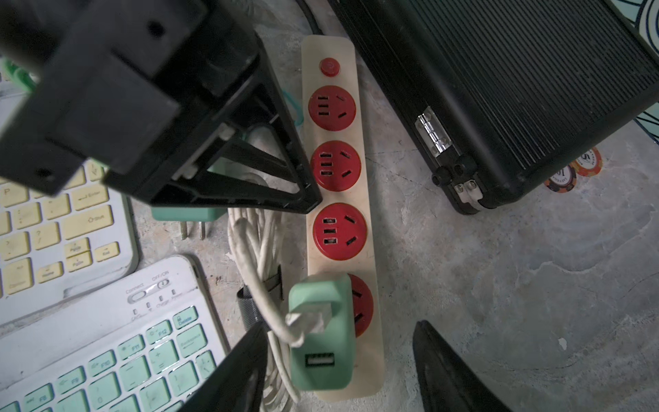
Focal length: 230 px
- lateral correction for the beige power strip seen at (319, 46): left by 0.6 in
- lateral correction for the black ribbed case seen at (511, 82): right by 5.0 in
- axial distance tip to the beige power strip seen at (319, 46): 6.6 in
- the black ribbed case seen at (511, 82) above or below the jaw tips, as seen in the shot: above
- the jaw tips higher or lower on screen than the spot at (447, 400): higher
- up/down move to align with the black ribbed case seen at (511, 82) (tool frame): up by 3.4 in
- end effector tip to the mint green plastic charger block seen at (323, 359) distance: 0.4 in
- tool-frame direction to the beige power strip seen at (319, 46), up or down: up
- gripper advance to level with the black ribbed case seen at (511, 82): 5.1 in
